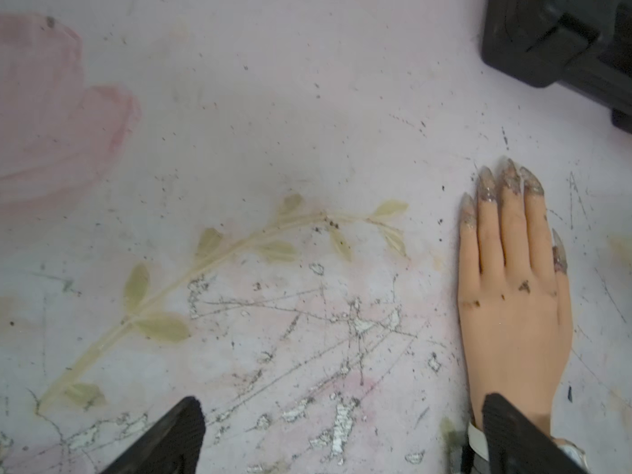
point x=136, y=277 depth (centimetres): 19.2
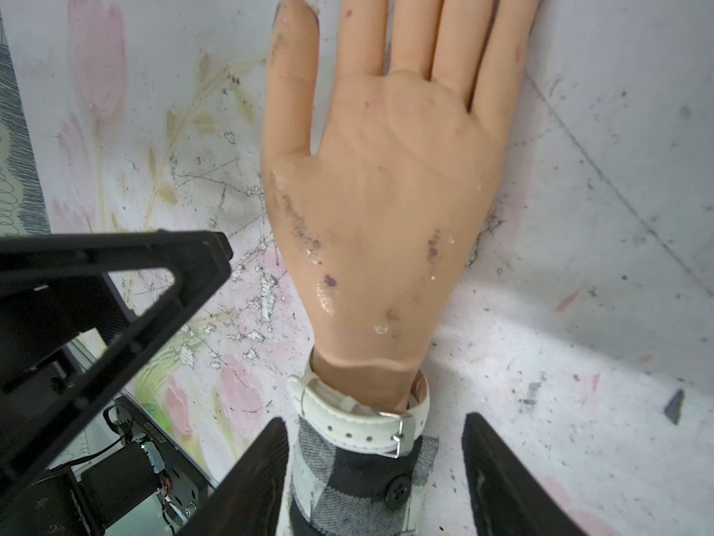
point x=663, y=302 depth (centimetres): 9.4
